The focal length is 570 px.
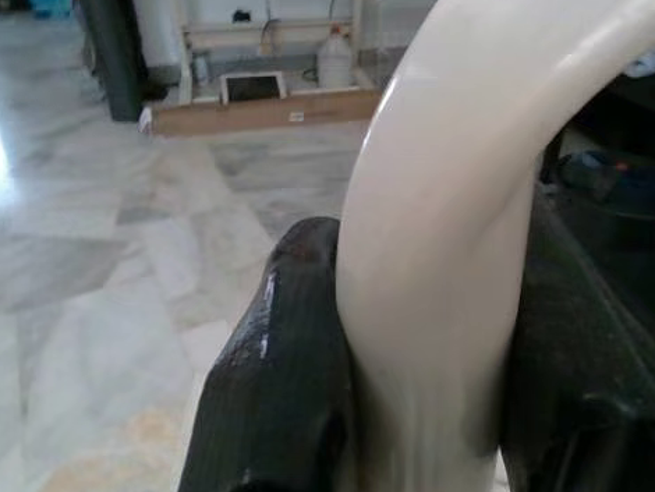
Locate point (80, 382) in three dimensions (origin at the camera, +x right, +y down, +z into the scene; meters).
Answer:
(-0.467, 0.258, 1.084)

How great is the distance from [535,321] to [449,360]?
0.035ft

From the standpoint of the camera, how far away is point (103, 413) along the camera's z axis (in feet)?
3.366

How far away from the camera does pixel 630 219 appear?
1037 mm

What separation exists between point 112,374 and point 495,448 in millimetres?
1131

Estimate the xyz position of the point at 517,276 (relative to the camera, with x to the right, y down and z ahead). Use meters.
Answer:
(0.020, 0.003, 0.060)

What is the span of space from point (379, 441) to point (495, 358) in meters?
0.017

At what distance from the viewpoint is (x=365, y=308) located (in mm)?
61

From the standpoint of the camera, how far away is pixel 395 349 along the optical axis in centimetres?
6.2

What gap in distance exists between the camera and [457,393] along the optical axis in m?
0.066

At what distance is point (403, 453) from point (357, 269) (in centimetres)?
2.6

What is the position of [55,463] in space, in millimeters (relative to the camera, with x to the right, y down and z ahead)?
(-450, 359, 948)

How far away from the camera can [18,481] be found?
0.926 metres

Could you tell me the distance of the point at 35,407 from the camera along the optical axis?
1039 mm

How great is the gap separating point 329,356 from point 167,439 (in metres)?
1.009

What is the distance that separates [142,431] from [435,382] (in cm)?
103.1

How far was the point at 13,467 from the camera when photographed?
3.097 ft

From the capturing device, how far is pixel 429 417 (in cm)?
6.8
